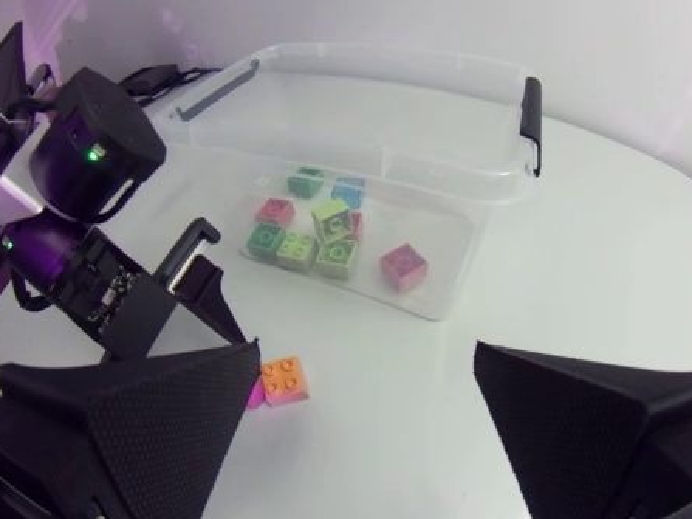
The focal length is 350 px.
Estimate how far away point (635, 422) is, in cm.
3.9
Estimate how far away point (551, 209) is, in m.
0.389
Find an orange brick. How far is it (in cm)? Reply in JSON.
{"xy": [284, 378], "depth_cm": 25.8}
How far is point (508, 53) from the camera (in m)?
0.513
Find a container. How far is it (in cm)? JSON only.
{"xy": [432, 115], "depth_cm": 31.3}
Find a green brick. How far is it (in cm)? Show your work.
Pixel: (335, 264)
Opposite edges: (316, 259), (356, 259)
Size in pixels = 356 − 316 = 40 px
Actual size ≈ 3.8 cm
Distance from the camera = focal length × actual size / size in pixels = 350 × 3.8 / 40 = 33.2 cm
